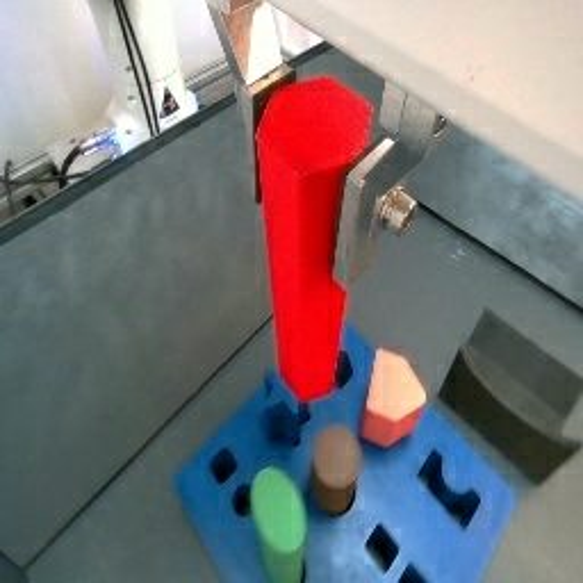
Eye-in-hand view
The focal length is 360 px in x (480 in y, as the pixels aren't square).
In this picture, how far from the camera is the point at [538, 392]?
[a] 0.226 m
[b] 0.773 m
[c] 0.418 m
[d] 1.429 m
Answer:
[c] 0.418 m
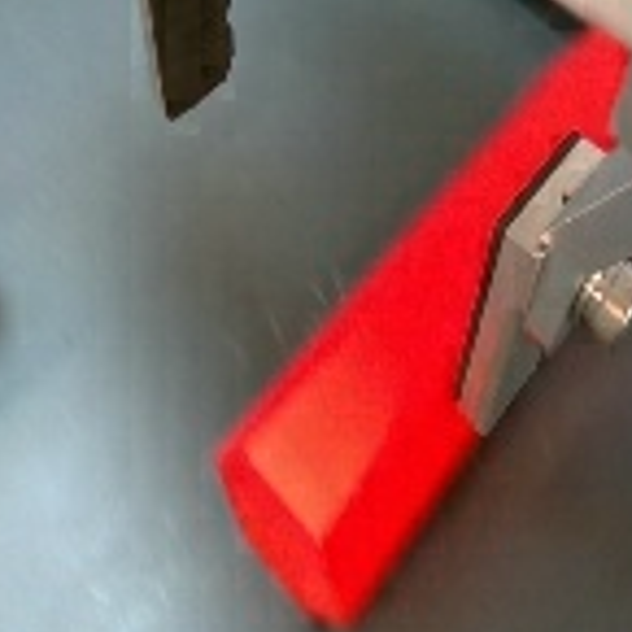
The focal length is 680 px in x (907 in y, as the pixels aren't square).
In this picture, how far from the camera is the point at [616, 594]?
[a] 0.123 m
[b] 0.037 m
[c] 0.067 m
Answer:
[a] 0.123 m
